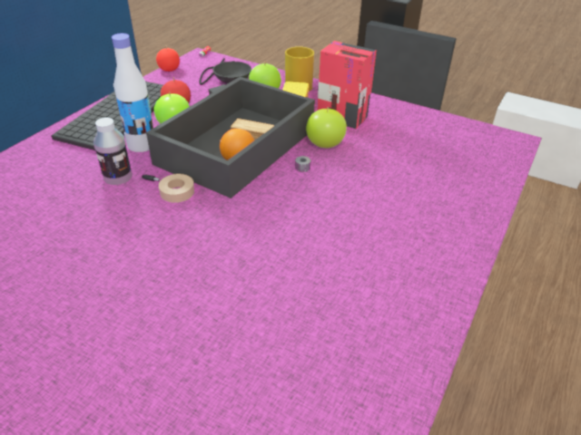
Which is more close to camera, the bowl near column 231, row 71 or the box near column 346, row 81?
The box.
Give me the range from the camera to the bottle near column 132, row 96.
992 mm.
Distance of the spot at pixel column 64, row 168 from the lens?
1023 mm.
the depth at the spot at pixel column 170, row 82?
1182 mm.
what is distance of the spot at pixel column 176, row 145 to the camera
957 mm.
From where this photo was taken, how far away is the spot at pixel column 302, row 120?
1087 mm.
Please report the distance between the lens and the spot at pixel column 167, row 102.
1097 mm.
The spot at pixel column 289, row 283: less than 600 mm from camera?
No.
